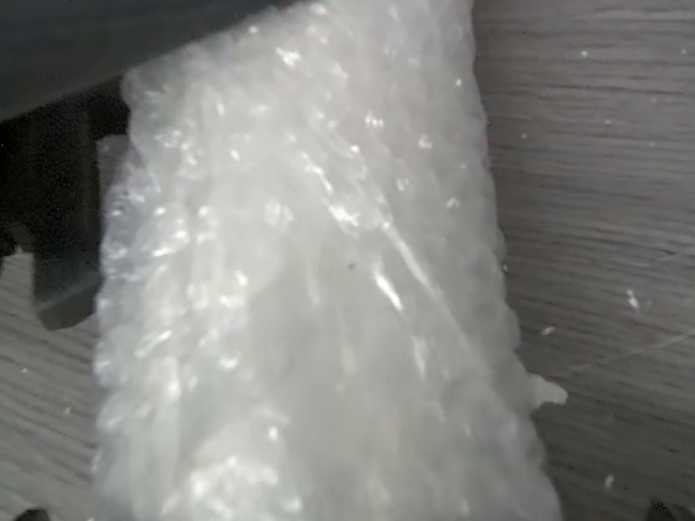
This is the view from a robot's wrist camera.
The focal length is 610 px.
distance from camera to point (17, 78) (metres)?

0.083 m, roughly.

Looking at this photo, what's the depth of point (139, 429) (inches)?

It's roughly 3.6 in from the lens.

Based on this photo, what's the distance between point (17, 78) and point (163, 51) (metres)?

The distance is about 0.021 m.

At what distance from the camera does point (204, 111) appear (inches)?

Point (204, 111) sits about 4.0 in away.

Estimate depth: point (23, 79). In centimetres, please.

8.3 cm.

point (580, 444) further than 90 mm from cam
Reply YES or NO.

YES

